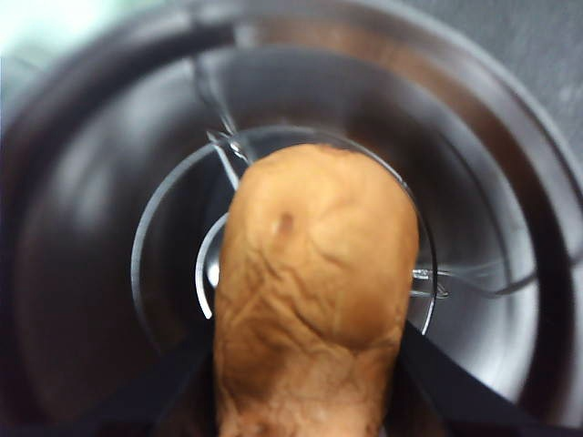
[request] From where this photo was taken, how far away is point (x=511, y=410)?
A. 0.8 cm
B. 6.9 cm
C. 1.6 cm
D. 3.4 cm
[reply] B.
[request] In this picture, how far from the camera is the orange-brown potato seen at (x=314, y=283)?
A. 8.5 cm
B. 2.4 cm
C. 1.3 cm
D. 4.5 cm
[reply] A.
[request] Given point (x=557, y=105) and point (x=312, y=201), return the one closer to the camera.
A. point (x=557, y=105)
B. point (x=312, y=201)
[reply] B.
